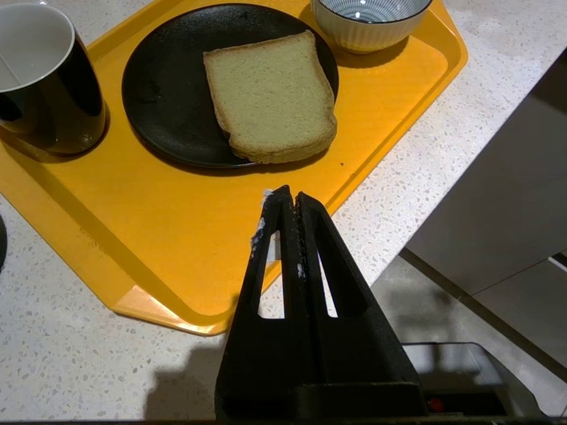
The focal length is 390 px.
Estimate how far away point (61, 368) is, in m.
0.272
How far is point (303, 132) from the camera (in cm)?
31.4
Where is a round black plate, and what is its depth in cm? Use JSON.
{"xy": [163, 100], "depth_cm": 36.0}
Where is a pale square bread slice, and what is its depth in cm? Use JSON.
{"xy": [269, 97], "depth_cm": 34.2}
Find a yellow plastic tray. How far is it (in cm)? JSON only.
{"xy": [163, 247], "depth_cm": 30.8}
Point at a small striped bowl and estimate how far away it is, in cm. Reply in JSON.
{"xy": [369, 24], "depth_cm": 33.2}
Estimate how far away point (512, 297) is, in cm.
90.4
